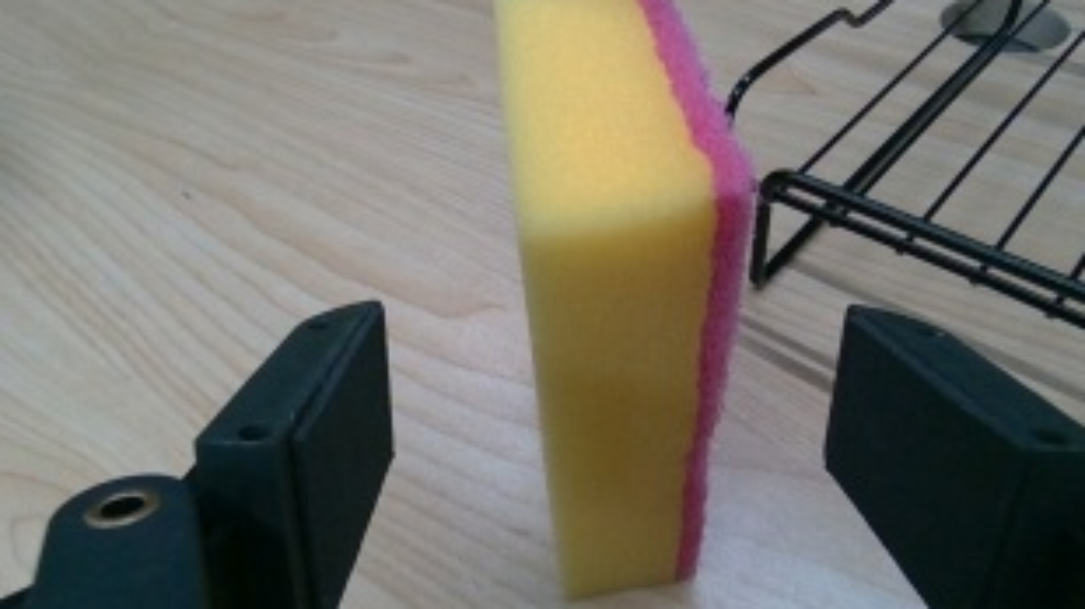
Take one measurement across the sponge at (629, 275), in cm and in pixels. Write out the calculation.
Actual size ≈ 2.7 cm
Opposite edges: (527, 287), (739, 263)
Apparent size = √((739 - 527)² + (287 - 263)²) = 213 px
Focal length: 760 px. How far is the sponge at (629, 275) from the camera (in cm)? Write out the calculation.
Depth = focal length × actual size / apparent size = 760 × 2.7 / 213 = 9.6 cm
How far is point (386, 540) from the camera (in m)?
0.184
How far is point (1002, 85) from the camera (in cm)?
29.1
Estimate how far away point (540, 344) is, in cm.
10.7
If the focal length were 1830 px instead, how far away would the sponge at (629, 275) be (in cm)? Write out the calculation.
Depth = focal length × actual size / apparent size = 1830 × 2.7 / 213 = 23.2 cm
